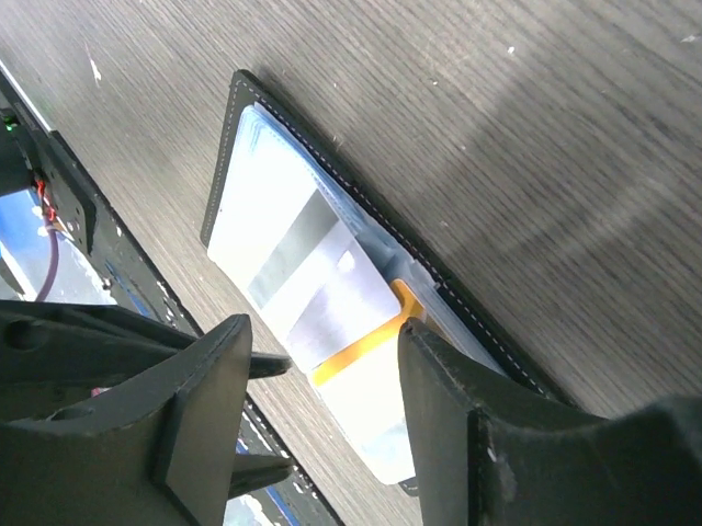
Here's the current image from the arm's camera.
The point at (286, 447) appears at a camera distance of 0.29 meters.
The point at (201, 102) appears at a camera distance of 0.20 meters.
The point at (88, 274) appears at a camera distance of 0.44 meters.
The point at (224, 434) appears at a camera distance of 0.11 meters.
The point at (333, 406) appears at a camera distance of 0.20 meters.
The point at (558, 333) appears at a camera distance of 0.13 meters.
